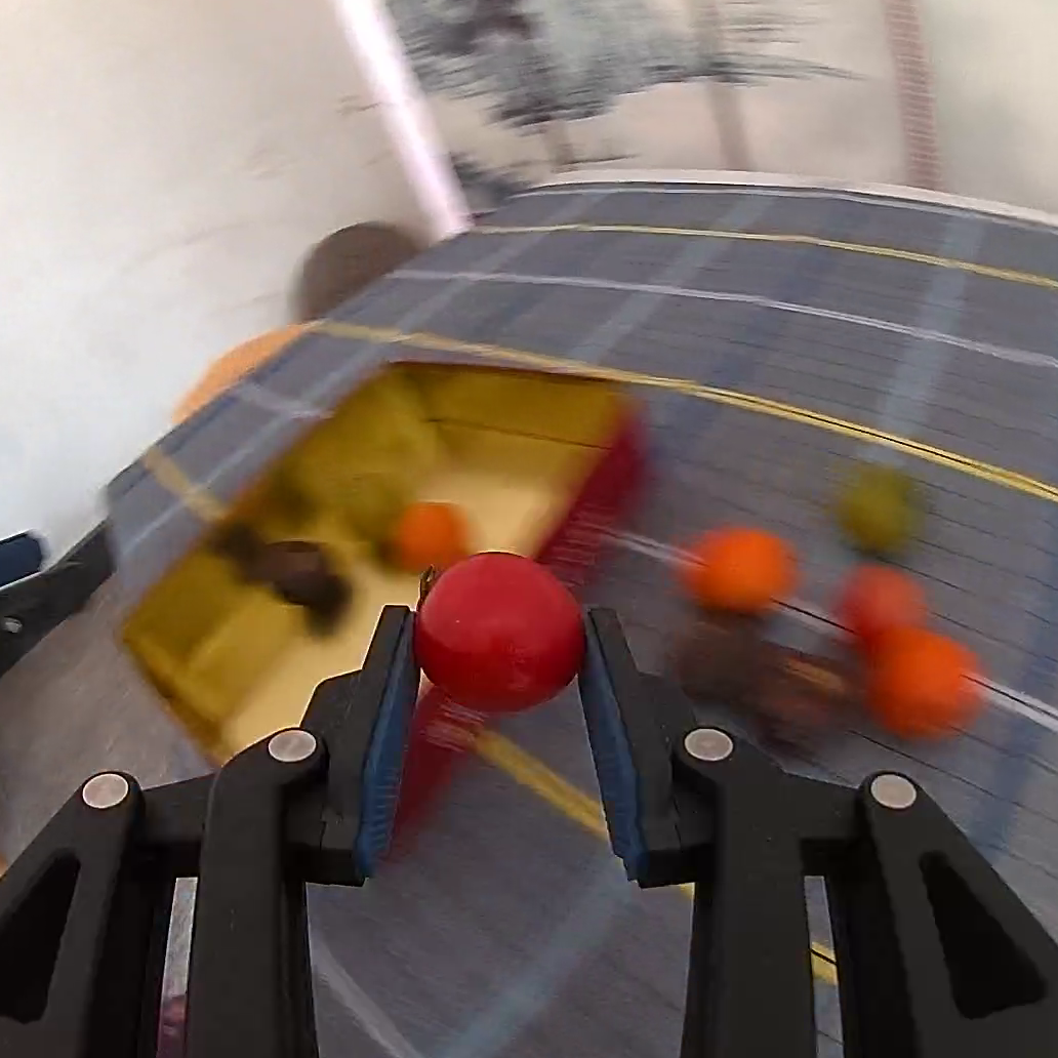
Query: An arm moving in from the image's left side grabs the first object it reaches horizontally. Which is it, the green fruit seen at column 879, row 510 or the red fruit seen at column 497, row 625?
Result: the red fruit
Query: If the green fruit seen at column 879, row 510 is handed over to where the red fruit seen at column 497, row 625 sits, which way does it travel in the image, left or right?
Result: left
Query: Which of the red fruit seen at column 497, row 625 or the green fruit seen at column 879, row 510 could a straight wire from the camera reach using the shorter length?
Result: the red fruit
Query: Which image direction, left or right, takes a centred tool away from the orange fruit seen at column 742, row 570?
Result: left
